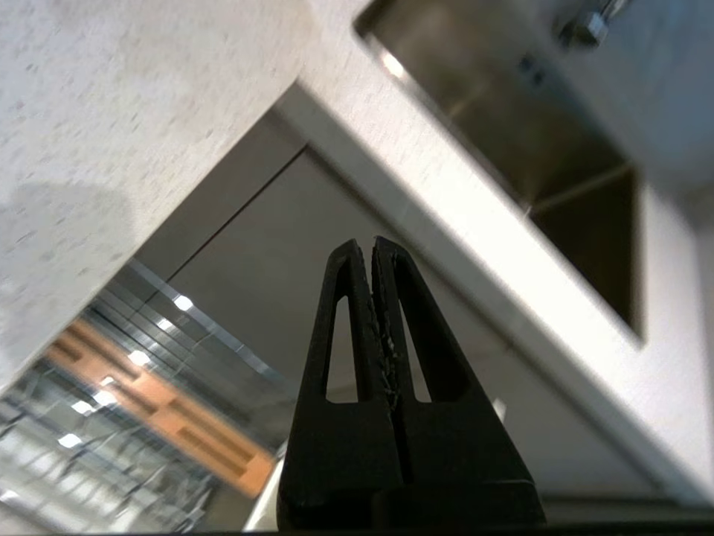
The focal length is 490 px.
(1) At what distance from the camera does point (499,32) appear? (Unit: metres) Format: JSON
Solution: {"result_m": 0.795}
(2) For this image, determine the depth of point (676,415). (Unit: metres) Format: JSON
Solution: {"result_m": 0.615}
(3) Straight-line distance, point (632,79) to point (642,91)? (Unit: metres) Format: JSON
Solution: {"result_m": 0.029}
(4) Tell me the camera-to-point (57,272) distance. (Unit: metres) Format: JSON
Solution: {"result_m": 0.235}
